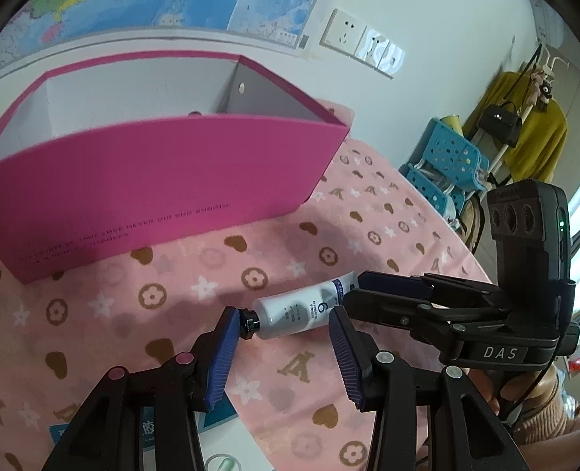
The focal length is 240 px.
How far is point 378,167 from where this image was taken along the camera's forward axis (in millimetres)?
419

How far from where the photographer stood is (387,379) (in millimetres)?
64

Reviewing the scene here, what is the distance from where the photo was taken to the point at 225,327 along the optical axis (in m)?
0.095

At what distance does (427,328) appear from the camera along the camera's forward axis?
9.9cm

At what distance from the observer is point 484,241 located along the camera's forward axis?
47.62 inches

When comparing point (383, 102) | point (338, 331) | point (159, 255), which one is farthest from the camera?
point (383, 102)

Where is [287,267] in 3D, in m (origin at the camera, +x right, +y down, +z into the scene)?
(-0.002, 0.027, 0.201)

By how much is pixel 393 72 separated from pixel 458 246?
44.0cm

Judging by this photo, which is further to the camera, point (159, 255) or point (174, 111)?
point (174, 111)

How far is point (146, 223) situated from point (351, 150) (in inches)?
15.53

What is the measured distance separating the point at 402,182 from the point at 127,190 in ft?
1.476

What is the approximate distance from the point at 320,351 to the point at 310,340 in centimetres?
1.0

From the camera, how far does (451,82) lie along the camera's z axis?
0.564 metres

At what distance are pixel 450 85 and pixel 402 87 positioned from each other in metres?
0.290

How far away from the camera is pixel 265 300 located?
0.126 meters

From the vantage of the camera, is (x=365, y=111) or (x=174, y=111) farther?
(x=365, y=111)

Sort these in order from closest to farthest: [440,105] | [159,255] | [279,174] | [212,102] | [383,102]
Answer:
[159,255] < [279,174] < [212,102] < [383,102] < [440,105]

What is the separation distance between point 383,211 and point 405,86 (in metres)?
0.464

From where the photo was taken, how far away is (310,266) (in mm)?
210

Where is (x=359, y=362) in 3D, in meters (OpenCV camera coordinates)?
(0.025, 0.044, 0.073)

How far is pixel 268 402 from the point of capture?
122 millimetres

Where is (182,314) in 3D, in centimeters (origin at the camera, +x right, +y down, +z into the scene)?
(-7.2, 5.2, 14.3)

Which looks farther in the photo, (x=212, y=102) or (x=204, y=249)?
(x=212, y=102)
